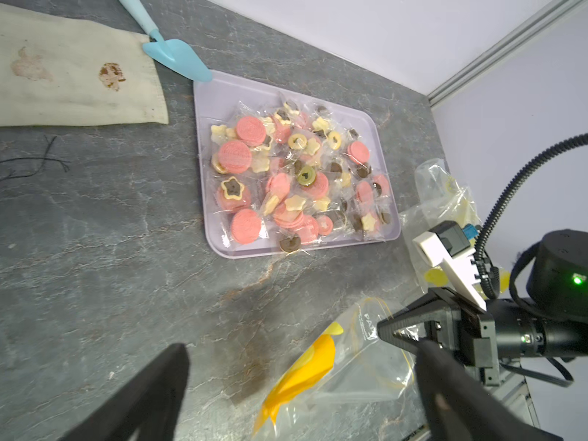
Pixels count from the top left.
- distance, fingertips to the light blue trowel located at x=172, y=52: 41.6 cm
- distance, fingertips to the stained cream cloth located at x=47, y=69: 38.3 cm
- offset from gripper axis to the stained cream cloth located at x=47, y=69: 27.4 cm to the left and 10.0 cm up
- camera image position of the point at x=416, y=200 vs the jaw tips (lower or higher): higher
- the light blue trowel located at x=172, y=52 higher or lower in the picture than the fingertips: higher
